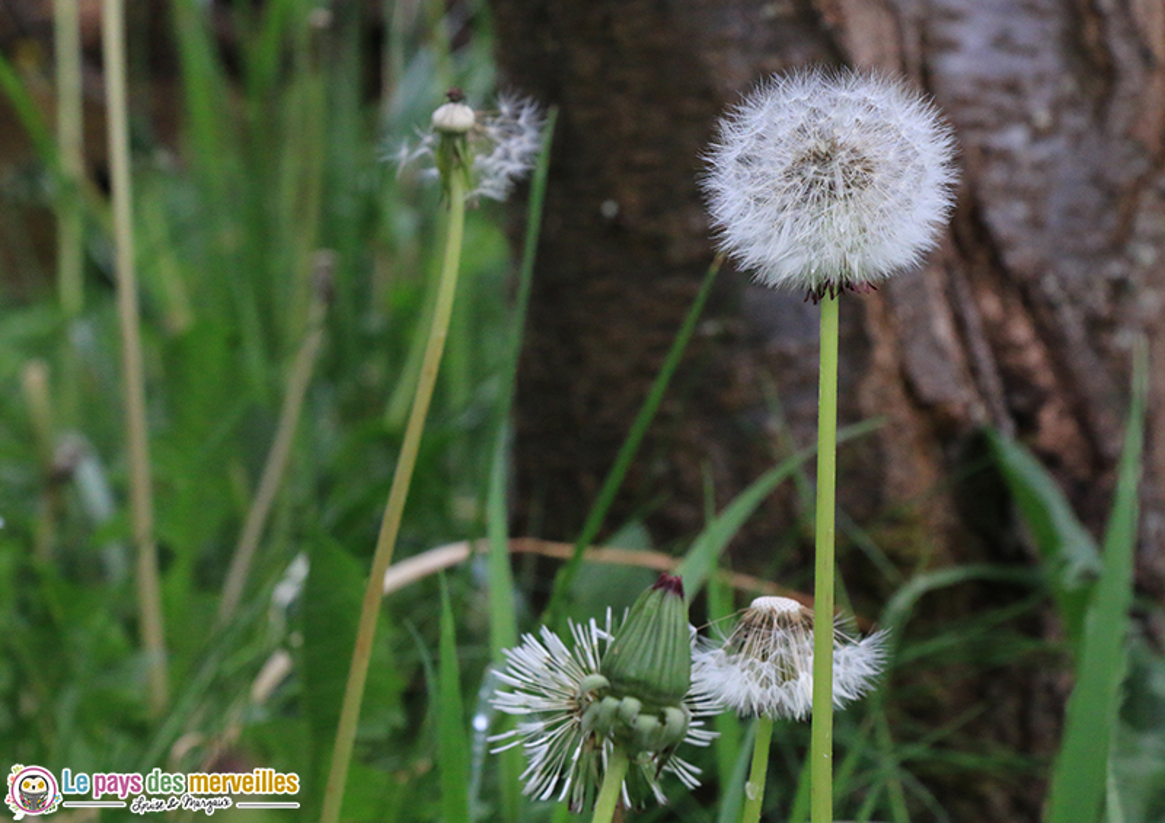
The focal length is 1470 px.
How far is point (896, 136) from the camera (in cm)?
26.5
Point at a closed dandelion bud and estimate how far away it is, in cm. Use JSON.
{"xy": [653, 648], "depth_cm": 23.6}
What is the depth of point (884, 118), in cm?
26.4
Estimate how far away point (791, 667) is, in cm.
26.0
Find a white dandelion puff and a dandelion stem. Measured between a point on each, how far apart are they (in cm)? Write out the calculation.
White dandelion puff: pixel (830, 181), depth ~ 25.9 cm
Dandelion stem: pixel (823, 570), depth ~ 23.7 cm
Difference in the image plane ~ 6.6 cm
Depth difference = 25.9 - 23.7 = 2.2 cm
Total distance = sqrt(difference in the image plane**2 + depth difference**2) = sqrt(6.6**2 + 2.2**2) = 7.0 cm
